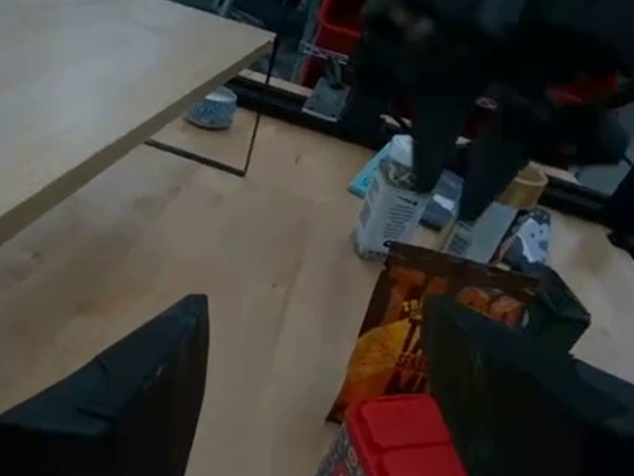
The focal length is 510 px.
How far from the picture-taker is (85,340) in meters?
0.299

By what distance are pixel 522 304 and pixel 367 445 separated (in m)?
0.119

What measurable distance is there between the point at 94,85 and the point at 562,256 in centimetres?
53.0

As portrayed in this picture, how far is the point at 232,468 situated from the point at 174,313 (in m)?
0.202

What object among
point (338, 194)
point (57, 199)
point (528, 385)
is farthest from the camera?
point (338, 194)

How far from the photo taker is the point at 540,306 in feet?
0.901

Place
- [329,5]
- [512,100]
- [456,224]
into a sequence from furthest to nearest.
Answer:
1. [329,5]
2. [456,224]
3. [512,100]

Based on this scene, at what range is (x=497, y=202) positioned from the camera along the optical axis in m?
0.430

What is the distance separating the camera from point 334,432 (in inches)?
11.90

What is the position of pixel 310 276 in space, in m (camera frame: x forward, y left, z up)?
(0.422, 0.006, -0.032)

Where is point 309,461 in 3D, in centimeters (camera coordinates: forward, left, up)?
(28.1, 0.5, -12.3)

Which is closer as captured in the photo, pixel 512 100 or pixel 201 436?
pixel 201 436

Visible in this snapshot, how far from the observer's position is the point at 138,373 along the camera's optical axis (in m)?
0.069

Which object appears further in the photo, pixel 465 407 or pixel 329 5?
pixel 329 5

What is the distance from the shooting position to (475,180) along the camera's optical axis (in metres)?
0.327

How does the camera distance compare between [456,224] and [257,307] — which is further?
[456,224]

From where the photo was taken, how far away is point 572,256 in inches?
23.73

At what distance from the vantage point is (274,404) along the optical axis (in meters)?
0.305

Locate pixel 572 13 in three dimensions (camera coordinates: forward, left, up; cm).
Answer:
(27.9, -13.5, 12.0)

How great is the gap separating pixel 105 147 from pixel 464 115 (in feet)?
0.649

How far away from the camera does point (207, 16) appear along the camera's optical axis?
0.438 m

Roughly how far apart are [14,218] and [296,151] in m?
0.486

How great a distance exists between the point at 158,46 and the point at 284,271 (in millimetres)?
195
